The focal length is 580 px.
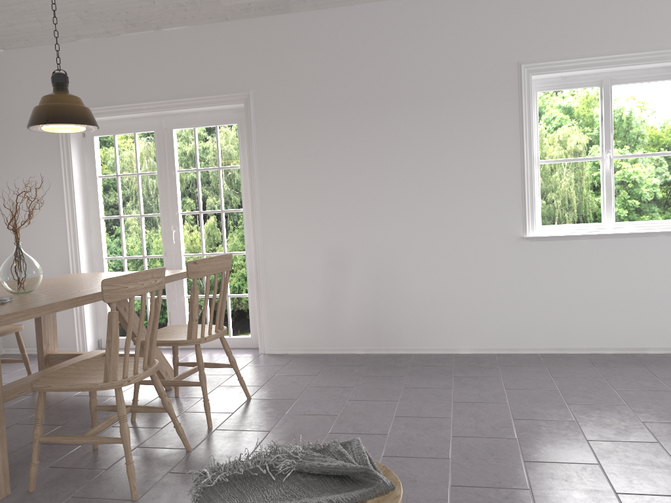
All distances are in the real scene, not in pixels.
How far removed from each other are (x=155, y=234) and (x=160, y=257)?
0.21 meters

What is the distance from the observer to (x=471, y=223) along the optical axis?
427 centimetres

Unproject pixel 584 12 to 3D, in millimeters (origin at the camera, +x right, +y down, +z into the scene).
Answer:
(1719, -1647, 4006)

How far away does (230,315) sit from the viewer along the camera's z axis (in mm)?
4950

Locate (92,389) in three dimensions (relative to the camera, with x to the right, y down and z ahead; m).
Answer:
(-0.99, 0.56, 2.37)

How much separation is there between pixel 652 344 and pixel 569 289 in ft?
2.20

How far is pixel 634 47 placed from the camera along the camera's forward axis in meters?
3.96

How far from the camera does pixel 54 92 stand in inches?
140

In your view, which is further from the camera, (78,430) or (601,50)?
(601,50)

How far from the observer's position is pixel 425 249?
171 inches

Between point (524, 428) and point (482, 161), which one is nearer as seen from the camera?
point (524, 428)

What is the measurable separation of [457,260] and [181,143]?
250 centimetres

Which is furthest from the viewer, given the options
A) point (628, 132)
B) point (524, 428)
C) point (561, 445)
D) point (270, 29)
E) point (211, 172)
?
point (211, 172)

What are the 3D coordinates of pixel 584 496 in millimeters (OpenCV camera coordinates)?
(924, 912, 2160)

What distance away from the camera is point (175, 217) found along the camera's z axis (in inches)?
196

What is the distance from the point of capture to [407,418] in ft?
10.1

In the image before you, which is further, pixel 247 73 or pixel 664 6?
pixel 247 73

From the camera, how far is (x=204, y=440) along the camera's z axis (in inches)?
114

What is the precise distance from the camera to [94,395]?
281 centimetres

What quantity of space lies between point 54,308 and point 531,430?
2352mm

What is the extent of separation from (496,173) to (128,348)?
113 inches

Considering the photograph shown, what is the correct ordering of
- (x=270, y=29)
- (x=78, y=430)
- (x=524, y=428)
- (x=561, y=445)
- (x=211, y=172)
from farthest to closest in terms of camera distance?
(x=211, y=172) > (x=270, y=29) > (x=78, y=430) > (x=524, y=428) > (x=561, y=445)

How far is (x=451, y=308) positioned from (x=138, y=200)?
281cm
